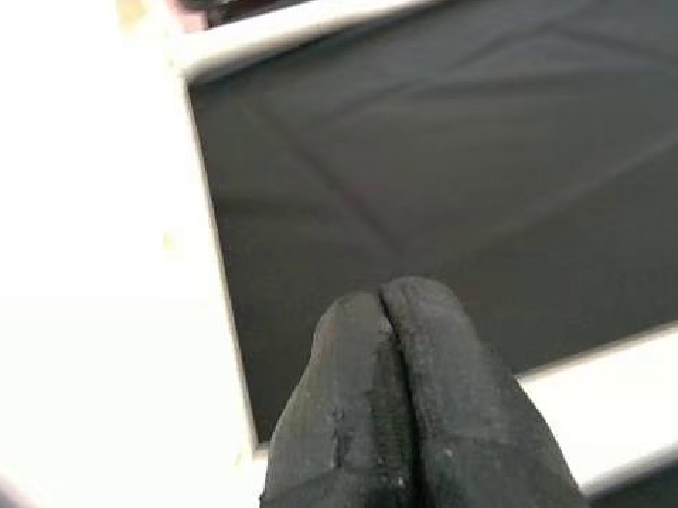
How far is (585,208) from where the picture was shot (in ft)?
1.04

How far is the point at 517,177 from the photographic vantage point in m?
0.35

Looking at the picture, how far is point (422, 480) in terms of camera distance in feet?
0.20

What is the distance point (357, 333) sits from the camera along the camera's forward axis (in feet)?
0.24

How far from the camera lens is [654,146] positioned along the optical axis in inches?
13.76

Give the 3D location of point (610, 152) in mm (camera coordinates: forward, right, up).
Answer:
(355, 169, 63)

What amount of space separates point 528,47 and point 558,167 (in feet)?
0.67

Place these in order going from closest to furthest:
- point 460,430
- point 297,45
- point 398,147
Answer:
1. point 460,430
2. point 398,147
3. point 297,45

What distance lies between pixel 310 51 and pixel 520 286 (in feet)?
1.42

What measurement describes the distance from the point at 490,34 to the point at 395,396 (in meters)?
0.56

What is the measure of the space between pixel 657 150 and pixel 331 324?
33.8cm

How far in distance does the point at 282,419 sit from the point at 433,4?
25.10 inches

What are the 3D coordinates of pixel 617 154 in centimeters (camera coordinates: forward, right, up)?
(35.1, 17.2, 6.1)

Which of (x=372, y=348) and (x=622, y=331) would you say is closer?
(x=372, y=348)

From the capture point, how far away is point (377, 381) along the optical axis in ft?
0.22

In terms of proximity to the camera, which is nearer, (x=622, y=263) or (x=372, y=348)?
(x=372, y=348)

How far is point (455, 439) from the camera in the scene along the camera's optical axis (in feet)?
0.20

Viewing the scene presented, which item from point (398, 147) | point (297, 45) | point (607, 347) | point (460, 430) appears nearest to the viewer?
point (460, 430)

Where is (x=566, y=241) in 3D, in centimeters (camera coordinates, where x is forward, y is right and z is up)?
(29.7, 11.8, 0.6)

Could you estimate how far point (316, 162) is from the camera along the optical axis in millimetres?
427

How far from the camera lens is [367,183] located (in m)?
0.39

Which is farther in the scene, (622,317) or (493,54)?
(493,54)
